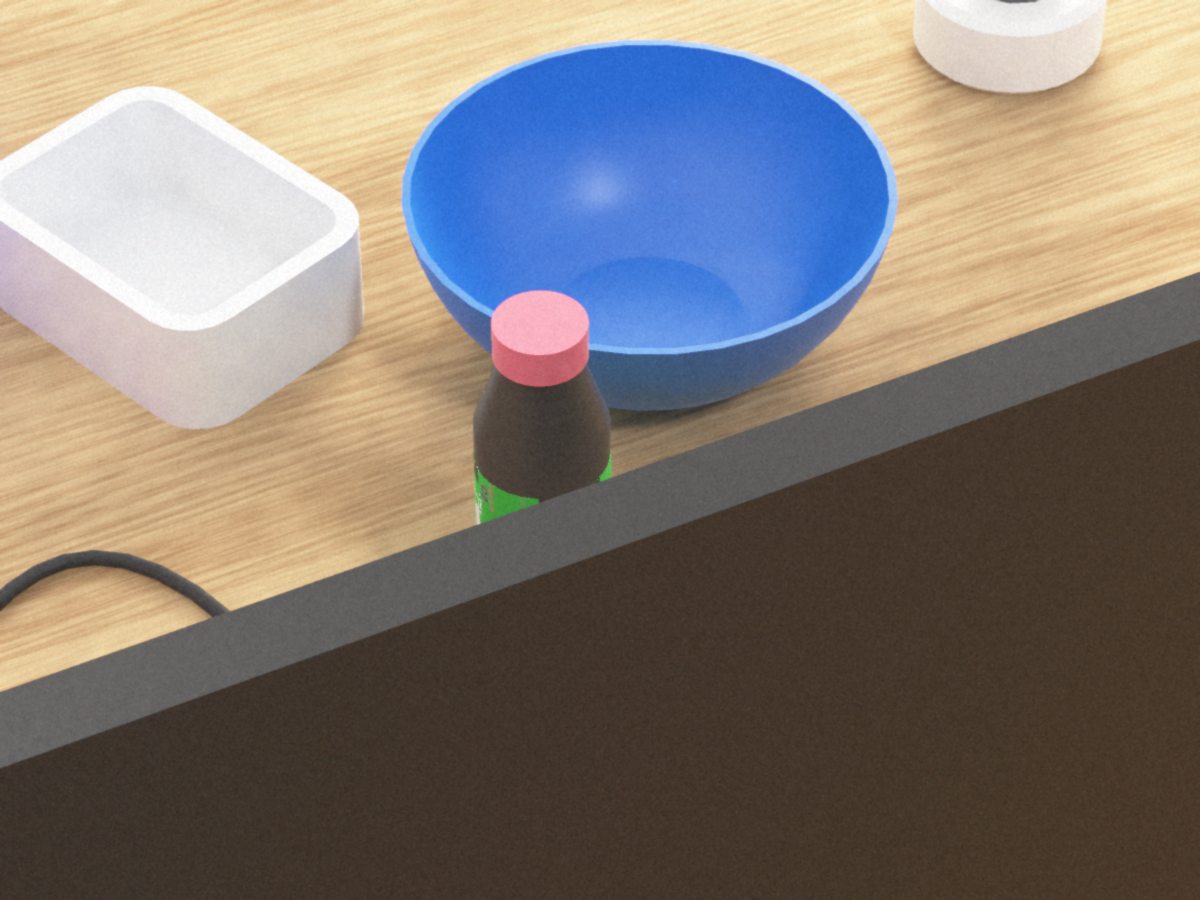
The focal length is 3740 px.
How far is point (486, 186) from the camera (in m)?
1.363
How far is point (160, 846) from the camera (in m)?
0.796
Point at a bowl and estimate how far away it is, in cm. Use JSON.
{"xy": [655, 211], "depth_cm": 138.6}
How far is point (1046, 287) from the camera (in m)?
1.371
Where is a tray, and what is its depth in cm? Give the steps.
Location: (181, 251)
Opposite edges: (22, 148), (325, 358)
Size in the image = sqrt((325 - 22)^2 + (358 - 148)^2) = 369 px
Real size: about 13.6 cm
Distance from the camera = focal length * real size / size in the image = 3740 * 13.6 / 369 = 137.8 cm
